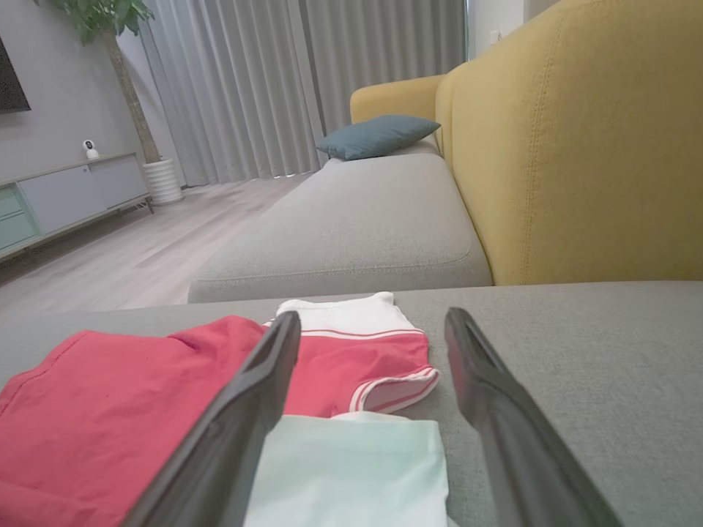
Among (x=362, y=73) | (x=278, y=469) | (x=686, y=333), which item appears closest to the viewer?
(x=278, y=469)

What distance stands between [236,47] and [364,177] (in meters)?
3.18

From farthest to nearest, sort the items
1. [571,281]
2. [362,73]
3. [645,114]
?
[362,73]
[571,281]
[645,114]

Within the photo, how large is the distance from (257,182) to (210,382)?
375.2cm

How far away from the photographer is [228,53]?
3.59 meters

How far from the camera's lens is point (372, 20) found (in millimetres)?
3306

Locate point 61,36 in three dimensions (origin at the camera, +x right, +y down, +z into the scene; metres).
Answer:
(-2.165, -1.692, 2.797)

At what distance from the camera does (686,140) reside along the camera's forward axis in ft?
1.29

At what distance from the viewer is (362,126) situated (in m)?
1.80

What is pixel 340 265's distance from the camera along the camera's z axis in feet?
2.02

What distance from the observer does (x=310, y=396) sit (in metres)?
0.26

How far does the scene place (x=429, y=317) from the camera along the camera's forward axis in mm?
357

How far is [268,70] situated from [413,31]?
138.6 cm

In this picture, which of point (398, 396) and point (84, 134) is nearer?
point (398, 396)

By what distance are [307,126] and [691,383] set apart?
3842 mm

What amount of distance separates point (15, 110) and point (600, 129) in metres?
3.23

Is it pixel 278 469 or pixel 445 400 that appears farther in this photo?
pixel 445 400

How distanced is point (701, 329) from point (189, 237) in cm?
235.6

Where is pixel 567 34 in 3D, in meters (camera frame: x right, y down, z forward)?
(0.243, -0.259, 0.406)

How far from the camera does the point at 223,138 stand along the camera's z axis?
12.854ft

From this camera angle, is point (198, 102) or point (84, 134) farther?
point (198, 102)

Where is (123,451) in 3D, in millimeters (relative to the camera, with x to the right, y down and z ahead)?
(-158, 130, 242)

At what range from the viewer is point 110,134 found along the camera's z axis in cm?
315.3
